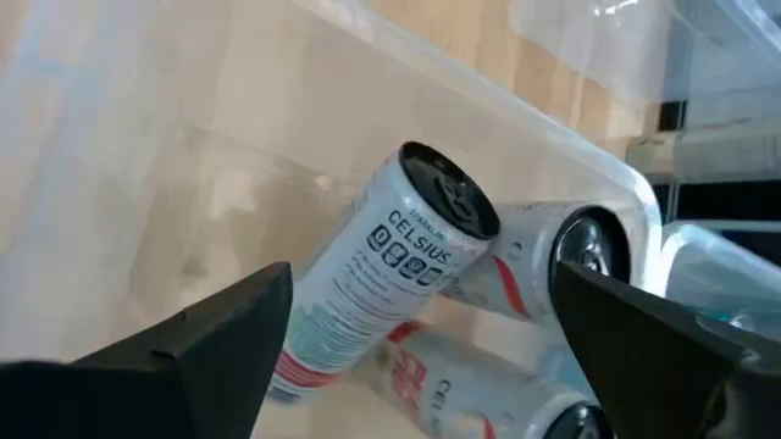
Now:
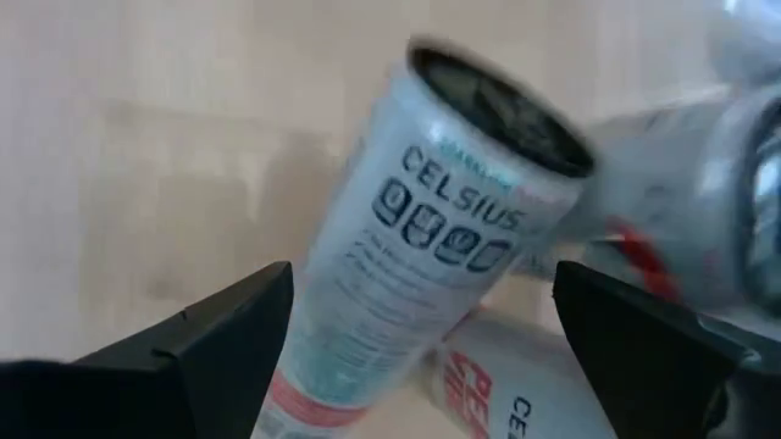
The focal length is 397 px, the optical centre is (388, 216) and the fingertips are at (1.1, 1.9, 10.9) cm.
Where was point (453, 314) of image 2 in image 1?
[404, 310]
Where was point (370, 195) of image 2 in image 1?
[366, 232]
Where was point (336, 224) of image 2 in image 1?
[339, 245]
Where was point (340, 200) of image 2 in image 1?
[345, 230]
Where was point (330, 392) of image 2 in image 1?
[312, 357]
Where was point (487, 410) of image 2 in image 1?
[420, 389]
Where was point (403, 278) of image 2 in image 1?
[378, 283]
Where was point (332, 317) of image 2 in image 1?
[326, 304]
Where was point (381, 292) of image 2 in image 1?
[363, 290]
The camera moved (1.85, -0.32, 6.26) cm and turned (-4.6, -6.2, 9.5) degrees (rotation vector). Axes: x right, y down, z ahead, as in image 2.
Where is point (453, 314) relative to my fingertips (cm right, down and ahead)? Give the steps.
In image 1: (404, 310)
Lens distortion: small
Corrected for the turn = (404, 310) rotated by (4.6, 6.2, -9.5) degrees = (459, 270)
Disparity in y = 270 - 314 = -44 px
Pixels from centre = 270 - 216 = 54 px
Depth = (focal length · move down - pixels from centre · move ahead) / disparity = (397 · (-0.32) - 54 · 6.26) / (-44) = (-127.04 - 338.04) / (-44) = -465.08 / (-44) = 10.6 cm
Right of the camera = (x - centre x) · depth / focal length = (453 - 388) · 10.6 / 397 = 1.7 cm
Down from the camera = (y - centre y) · depth / focal length = (314 - 216) · 10.6 / 397 = 2.6 cm
Offset = (right, down, depth) - fingertips = (1.7, 2.6, 10.6) - (1.1, 1.9, 10.9) = (0.6, 0.7, -0.3) cm
Between the fingers? yes
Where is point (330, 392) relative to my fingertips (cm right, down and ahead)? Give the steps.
In image 1: (312, 357)
Lens distortion: small
Corrected for the turn = (312, 357) rotated by (4.6, 6.2, -9.5) degrees = (378, 327)
Disparity in y = 327 - 392 = -65 px
Pixels from centre = 327 - 216 = 111 px
Depth = (focal length · move down - pixels from centre · move ahead) / disparity = (397 · (-0.32) - 111 · 6.26) / (-65) = (-127.04 - 694.86) / (-65) = -821.9 / (-65) = 12.6 cm
Right of the camera = (x - centre x) · depth / focal length = (330 - 388) · 12.6 / 397 = -1.8 cm
Down from the camera = (y - centre y) · depth / focal length = (392 - 216) · 12.6 / 397 = 5.6 cm
Offset = (right, down, depth) - fingertips = (-1.8, 5.6, 12.6) - (1.1, 1.9, 10.9) = (-2.9, 3.7, 1.7) cm
Between the fingers? no
